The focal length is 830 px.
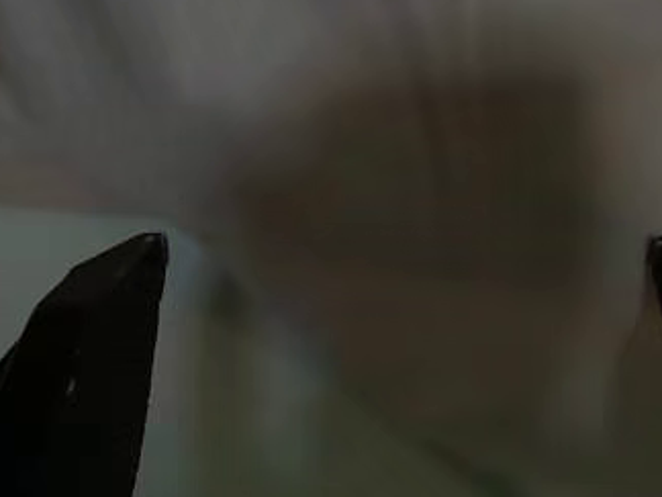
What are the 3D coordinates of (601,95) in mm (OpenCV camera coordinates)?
(39, -22, 117)

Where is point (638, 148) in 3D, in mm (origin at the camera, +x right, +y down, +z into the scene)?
(44, -14, 117)

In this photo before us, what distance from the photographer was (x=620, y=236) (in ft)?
0.40

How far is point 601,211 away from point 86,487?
8.0cm

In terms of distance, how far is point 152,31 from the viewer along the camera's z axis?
14.5 centimetres

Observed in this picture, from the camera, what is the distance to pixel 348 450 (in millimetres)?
185

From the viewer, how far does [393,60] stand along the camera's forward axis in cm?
13.0

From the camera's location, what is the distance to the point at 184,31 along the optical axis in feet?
0.47

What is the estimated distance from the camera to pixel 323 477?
18.7 cm

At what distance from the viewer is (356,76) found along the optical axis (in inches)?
5.28

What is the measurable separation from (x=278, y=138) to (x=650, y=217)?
0.203ft

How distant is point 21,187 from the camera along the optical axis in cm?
18.6

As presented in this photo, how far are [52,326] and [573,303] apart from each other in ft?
0.26

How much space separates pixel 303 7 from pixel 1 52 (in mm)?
74

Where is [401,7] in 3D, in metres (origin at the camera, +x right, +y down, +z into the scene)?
(0.011, -0.037, 0.125)

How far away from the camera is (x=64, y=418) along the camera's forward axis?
77mm
